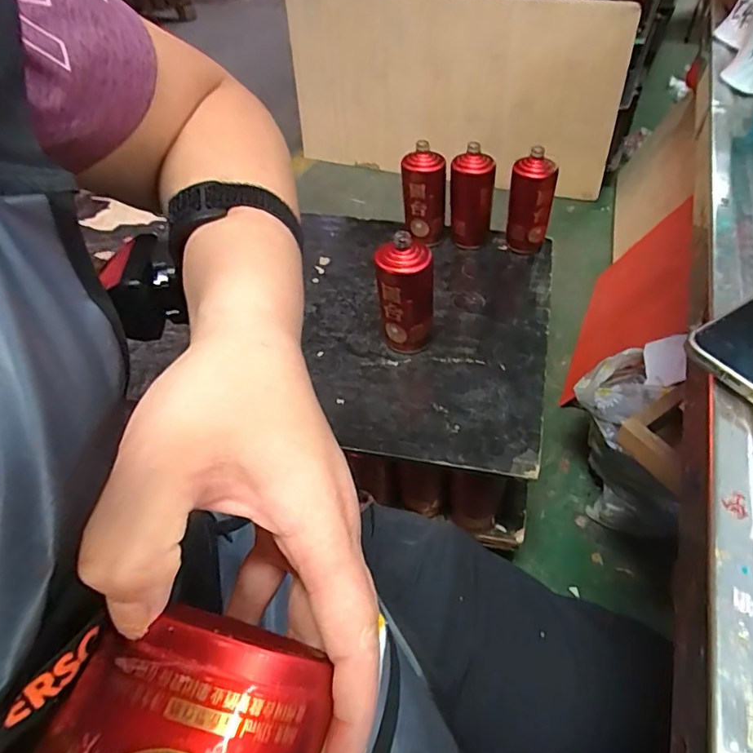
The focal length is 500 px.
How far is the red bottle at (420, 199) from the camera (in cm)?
95.9
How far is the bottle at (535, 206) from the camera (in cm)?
93.9
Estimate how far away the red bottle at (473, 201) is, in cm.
95.6
